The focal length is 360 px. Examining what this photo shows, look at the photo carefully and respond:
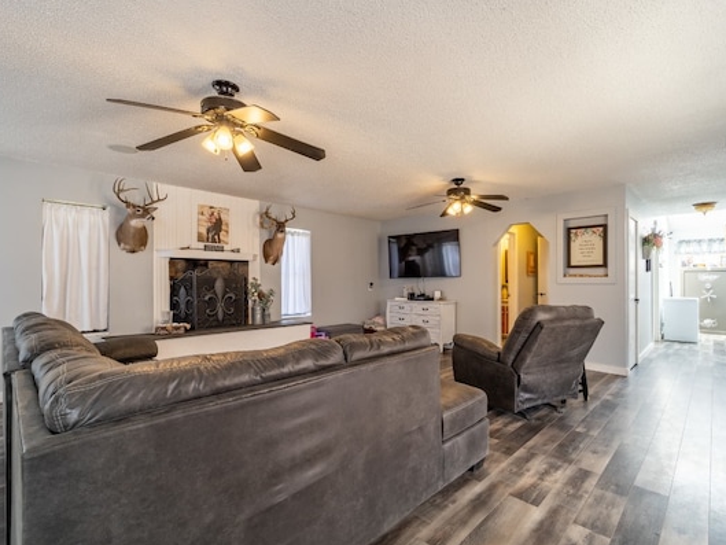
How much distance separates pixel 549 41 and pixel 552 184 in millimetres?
3098

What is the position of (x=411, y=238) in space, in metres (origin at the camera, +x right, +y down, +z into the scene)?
(0.93, -0.65, 6.80)

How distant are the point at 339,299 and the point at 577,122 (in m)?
4.78

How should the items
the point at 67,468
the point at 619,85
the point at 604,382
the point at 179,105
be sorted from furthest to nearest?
the point at 604,382, the point at 179,105, the point at 619,85, the point at 67,468

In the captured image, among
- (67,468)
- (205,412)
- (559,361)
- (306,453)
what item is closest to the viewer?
(67,468)

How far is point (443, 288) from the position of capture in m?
6.60

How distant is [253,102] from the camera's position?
2.57 metres

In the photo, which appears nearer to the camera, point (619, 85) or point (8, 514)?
point (8, 514)

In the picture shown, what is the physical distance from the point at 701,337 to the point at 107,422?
32.6 feet

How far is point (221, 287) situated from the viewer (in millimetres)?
5006

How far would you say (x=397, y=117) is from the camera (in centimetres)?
271

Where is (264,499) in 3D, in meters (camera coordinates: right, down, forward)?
(-0.33, 0.77, 1.27)

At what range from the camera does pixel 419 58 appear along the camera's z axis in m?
1.99

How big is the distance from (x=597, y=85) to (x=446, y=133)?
43.6 inches

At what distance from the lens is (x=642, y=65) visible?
6.45 feet

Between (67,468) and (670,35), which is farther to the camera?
(670,35)

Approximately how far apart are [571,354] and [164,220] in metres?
4.74

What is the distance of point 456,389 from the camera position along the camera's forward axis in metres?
2.31

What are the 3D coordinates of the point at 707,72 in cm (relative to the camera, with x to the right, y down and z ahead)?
(204, -118, 201)

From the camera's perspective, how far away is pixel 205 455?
3.78 feet

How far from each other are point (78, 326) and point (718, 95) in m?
6.04

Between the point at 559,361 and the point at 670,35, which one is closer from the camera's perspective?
the point at 670,35

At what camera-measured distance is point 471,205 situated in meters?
4.45
